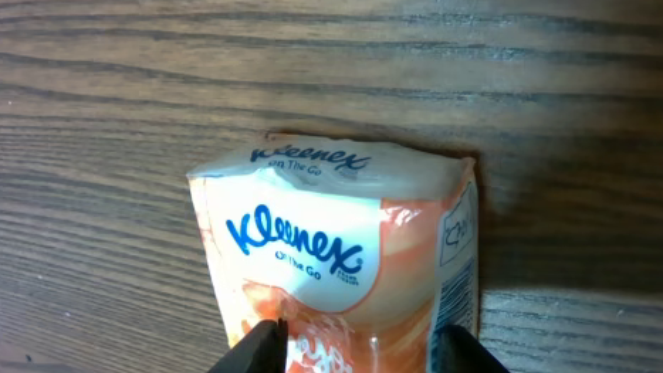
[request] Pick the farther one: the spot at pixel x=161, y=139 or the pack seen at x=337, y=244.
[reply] Farther: the spot at pixel x=161, y=139
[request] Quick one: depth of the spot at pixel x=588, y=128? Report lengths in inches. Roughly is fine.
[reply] That's 3 in.
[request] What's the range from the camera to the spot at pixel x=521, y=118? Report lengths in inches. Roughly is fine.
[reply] 3 in from the camera.
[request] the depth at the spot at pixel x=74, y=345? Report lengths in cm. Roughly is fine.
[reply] Maybe 20 cm.
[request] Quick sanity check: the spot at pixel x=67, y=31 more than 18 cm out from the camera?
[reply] nope
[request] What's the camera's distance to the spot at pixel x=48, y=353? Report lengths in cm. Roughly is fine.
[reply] About 21 cm from the camera.
